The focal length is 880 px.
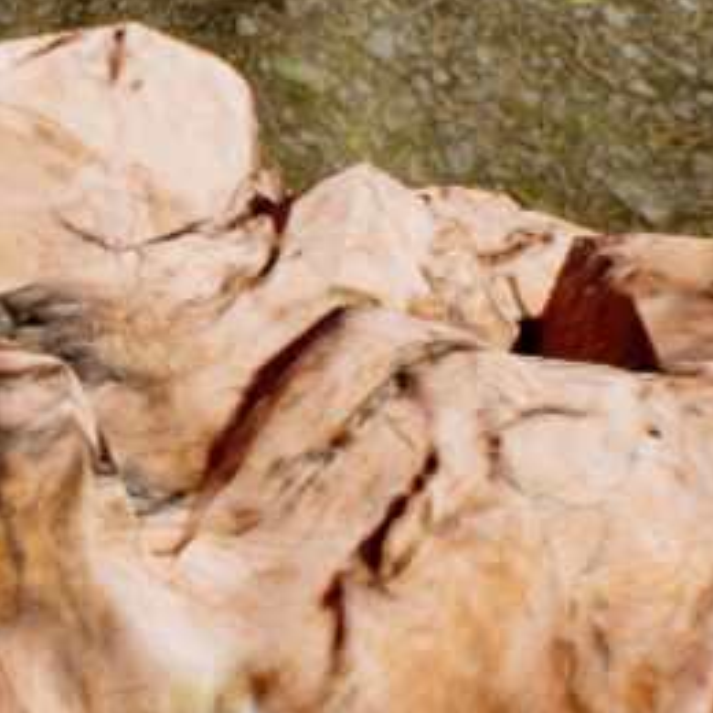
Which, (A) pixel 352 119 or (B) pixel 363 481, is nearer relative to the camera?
(B) pixel 363 481

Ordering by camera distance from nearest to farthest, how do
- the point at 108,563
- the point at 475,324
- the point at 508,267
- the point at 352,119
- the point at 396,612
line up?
the point at 108,563 < the point at 396,612 < the point at 475,324 < the point at 508,267 < the point at 352,119

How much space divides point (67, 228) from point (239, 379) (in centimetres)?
309

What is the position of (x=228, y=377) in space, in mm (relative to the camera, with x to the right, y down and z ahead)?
(-1404, 211, 9288)

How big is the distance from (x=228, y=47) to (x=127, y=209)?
19.3m

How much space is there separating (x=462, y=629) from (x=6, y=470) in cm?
352

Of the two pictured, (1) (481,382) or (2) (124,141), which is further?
(2) (124,141)

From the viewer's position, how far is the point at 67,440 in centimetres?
618

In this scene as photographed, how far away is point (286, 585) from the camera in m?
6.92

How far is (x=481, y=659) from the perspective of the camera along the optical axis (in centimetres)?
658

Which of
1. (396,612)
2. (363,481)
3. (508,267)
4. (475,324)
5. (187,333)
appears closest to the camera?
(396,612)

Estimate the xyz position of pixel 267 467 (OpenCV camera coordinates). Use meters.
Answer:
(-0.81, 0.95, 7.63)

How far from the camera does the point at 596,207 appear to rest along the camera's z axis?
91.0ft

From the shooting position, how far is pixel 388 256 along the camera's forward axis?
11.2m

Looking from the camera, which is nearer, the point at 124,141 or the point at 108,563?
the point at 108,563

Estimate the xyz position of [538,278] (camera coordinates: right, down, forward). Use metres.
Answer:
(3.58, -1.64, 18.81)

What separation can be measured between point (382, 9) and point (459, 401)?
26.4 metres

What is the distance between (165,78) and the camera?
516 inches

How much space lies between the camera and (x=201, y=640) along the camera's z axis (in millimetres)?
6401

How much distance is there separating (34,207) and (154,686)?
6.23 metres

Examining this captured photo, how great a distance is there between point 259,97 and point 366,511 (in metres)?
22.4

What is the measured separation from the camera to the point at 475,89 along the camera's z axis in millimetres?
30109

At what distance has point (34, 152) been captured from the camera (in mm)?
9829
